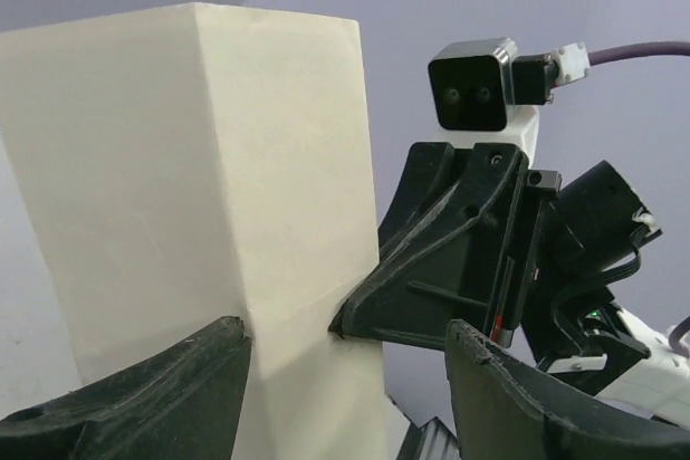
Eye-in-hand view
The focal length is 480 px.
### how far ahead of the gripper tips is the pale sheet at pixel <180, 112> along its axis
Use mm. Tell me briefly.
About 31 millimetres.

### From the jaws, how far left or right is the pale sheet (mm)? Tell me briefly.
Probably 42 millimetres left.

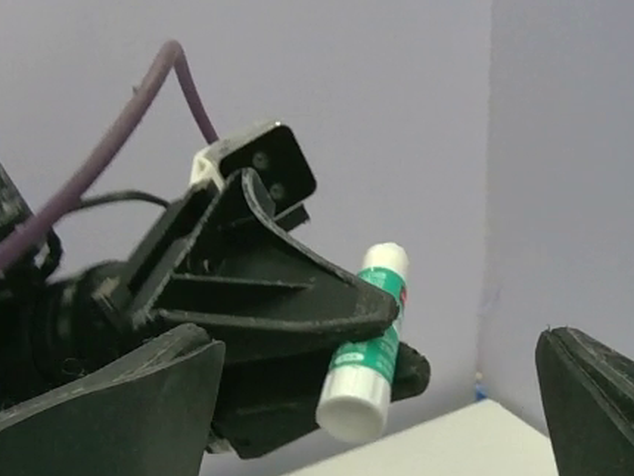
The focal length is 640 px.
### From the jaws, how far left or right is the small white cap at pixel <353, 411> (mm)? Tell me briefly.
Probably 7 millimetres left.

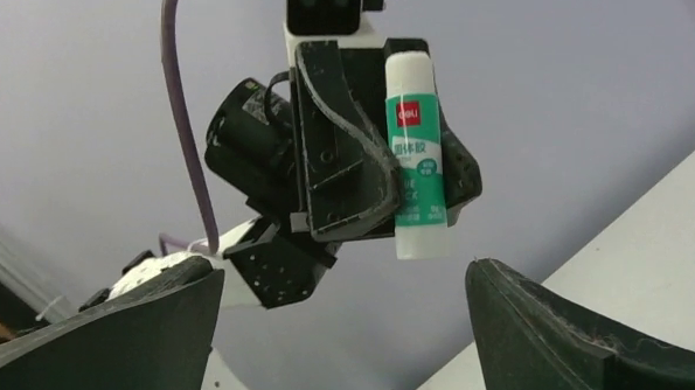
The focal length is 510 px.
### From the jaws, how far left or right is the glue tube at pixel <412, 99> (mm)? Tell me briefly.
Probably 25 millimetres right.

